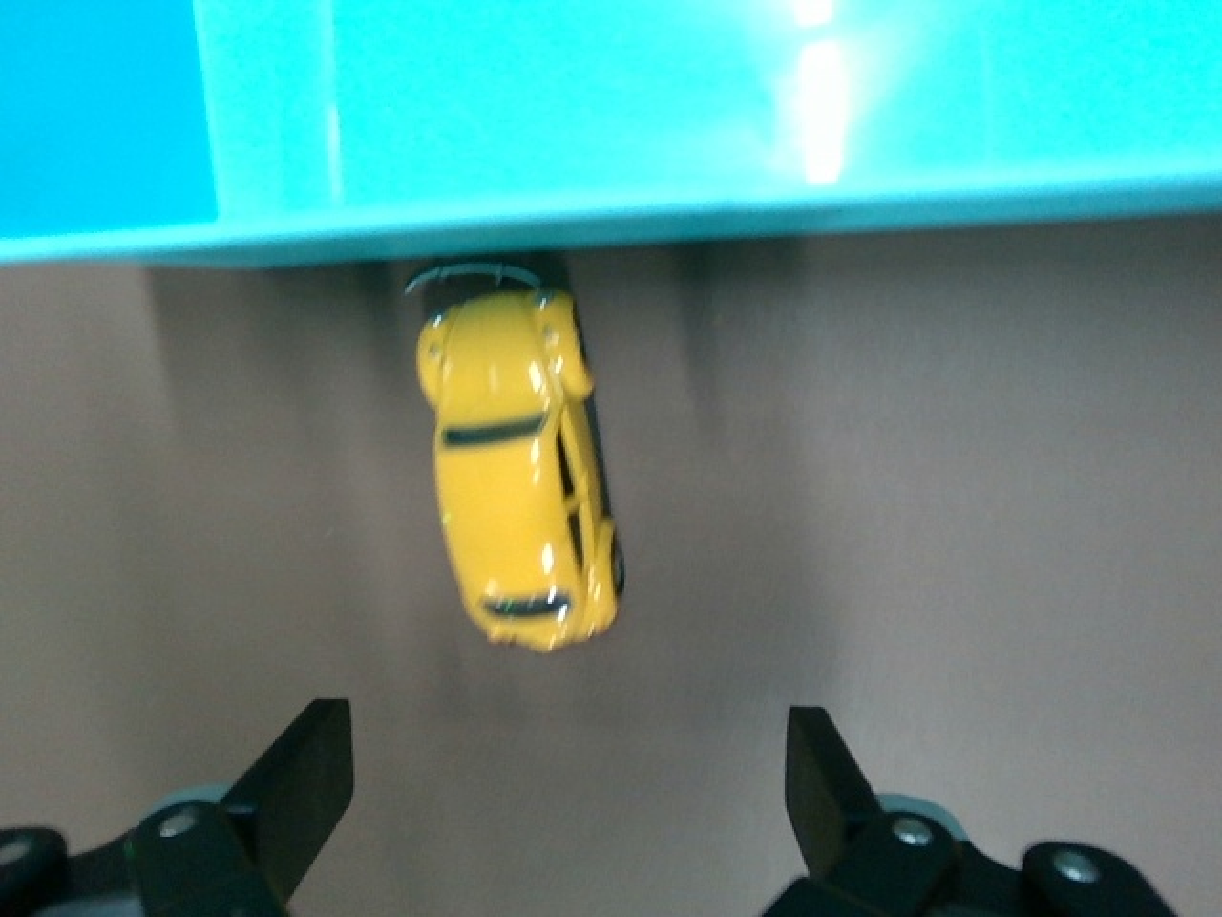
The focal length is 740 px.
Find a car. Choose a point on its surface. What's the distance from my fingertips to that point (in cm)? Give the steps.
Where the fingertips would meet: at (570, 746), depth ≈ 16.4 cm
Car: at (520, 469), depth ≈ 20.3 cm
Ahead = object depth − fingertip depth = 20.3 − 16.4 = 3.9 cm
Right of the fingertips ≈ -1.6 cm
Down from the fingertips ≈ -6.2 cm
Distance = √(ahead² + right² + down²) = √(3.9² + (-1.6)² + (-6.2)²) = 7.5 cm
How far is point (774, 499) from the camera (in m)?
0.224
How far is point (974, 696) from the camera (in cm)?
22.5
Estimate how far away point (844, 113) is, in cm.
20.1
